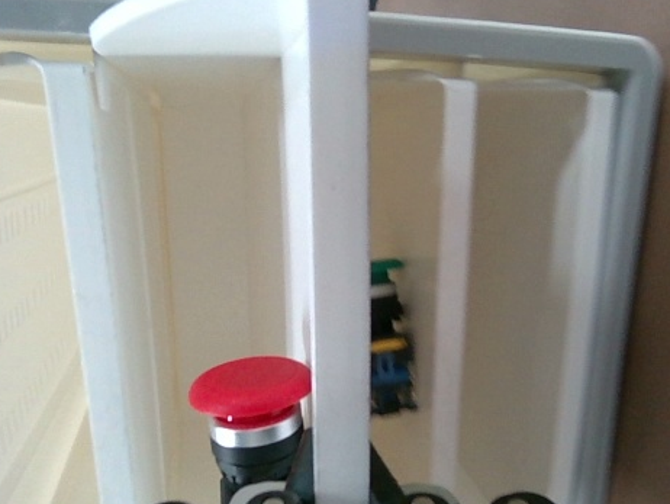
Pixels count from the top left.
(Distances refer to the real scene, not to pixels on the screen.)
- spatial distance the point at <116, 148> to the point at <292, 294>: 11.2cm.
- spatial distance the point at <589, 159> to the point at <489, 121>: 9.2cm.
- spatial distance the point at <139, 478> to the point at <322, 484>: 12.5cm.
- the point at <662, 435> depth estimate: 22.7cm.
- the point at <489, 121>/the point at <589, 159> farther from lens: The point at <489, 121>.
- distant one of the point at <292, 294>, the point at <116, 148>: The point at <292, 294>.
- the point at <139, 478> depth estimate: 22.1cm.
